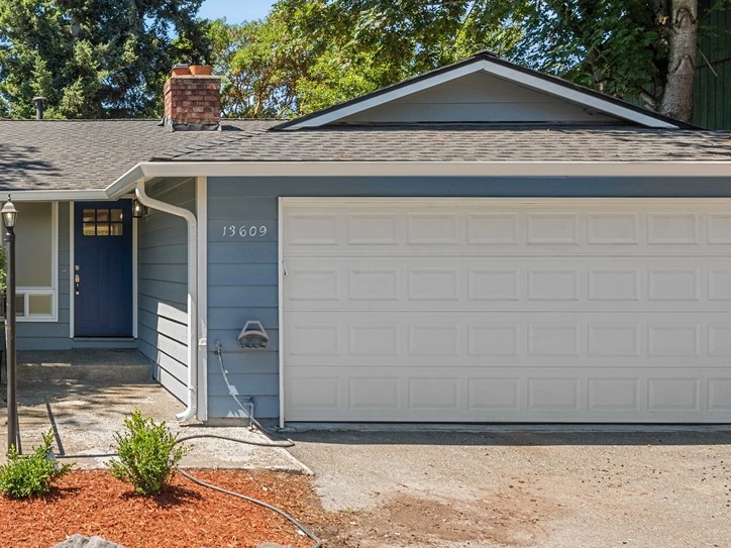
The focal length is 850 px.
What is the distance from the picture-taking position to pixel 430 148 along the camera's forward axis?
355 inches

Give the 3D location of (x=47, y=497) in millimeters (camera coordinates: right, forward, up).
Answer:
(-2144, 5382, -1514)

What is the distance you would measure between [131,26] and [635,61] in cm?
1402

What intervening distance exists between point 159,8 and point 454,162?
1950 centimetres

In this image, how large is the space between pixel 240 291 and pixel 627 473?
367 cm

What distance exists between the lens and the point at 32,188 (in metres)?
10.4

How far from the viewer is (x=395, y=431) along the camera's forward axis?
838 centimetres

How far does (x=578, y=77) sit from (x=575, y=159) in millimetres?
9545

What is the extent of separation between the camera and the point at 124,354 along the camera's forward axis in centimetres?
1130

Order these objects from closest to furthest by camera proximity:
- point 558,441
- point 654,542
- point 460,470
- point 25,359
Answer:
point 654,542, point 460,470, point 558,441, point 25,359

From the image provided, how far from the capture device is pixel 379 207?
8523 millimetres

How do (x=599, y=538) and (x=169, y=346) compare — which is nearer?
(x=599, y=538)

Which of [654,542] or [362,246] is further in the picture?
[362,246]

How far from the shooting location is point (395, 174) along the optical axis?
8.18m

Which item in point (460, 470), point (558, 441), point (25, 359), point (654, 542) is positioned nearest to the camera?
point (654, 542)

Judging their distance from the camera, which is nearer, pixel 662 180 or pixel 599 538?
pixel 599 538

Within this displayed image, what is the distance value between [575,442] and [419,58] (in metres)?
13.8

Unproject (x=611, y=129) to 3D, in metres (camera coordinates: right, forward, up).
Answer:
(2.84, 11.07, 1.72)

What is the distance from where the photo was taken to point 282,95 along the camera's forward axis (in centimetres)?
2804

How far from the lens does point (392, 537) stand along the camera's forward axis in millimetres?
5317

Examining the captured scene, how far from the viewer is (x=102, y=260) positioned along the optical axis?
11.9 metres

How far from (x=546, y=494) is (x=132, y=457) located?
3051 mm

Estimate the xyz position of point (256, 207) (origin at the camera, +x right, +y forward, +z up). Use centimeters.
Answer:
(-109, 822, 65)
